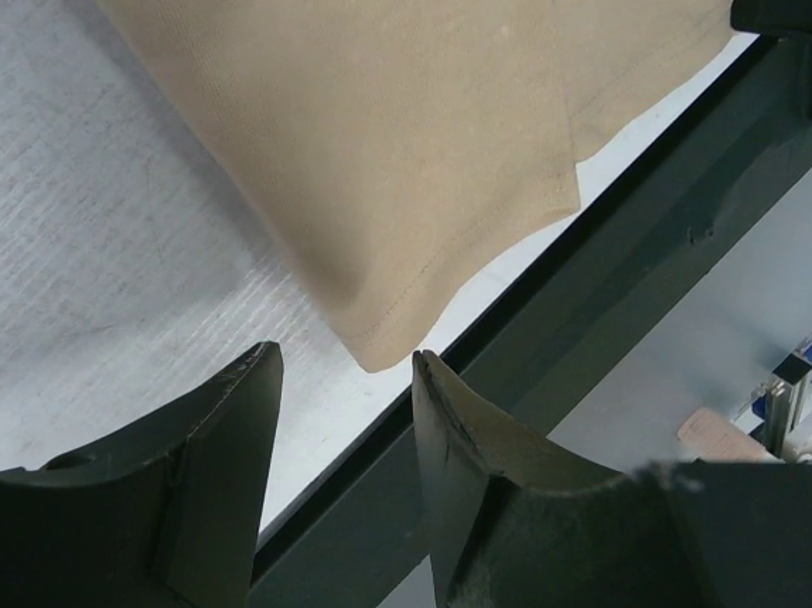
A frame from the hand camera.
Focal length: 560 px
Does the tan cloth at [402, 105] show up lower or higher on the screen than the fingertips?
higher
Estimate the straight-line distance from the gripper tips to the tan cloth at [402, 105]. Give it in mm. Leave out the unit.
73
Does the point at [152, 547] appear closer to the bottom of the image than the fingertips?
yes
